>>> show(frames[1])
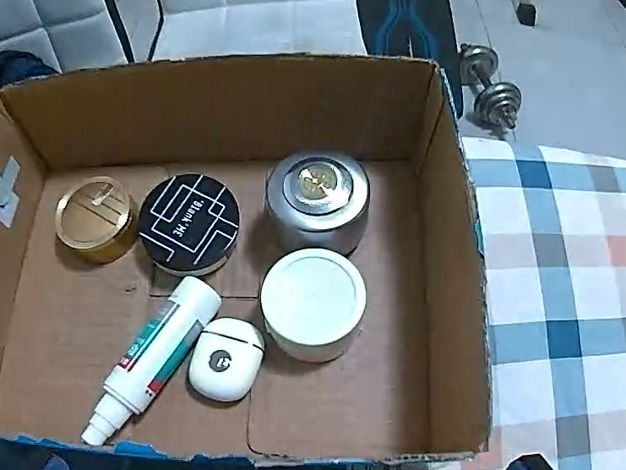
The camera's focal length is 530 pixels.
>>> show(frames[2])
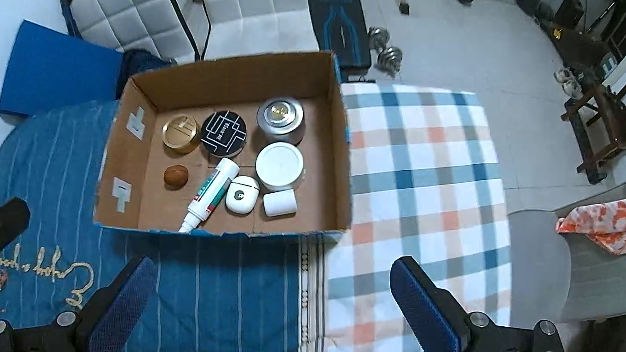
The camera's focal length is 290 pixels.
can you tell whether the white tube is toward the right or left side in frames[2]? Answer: left
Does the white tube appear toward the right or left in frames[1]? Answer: left
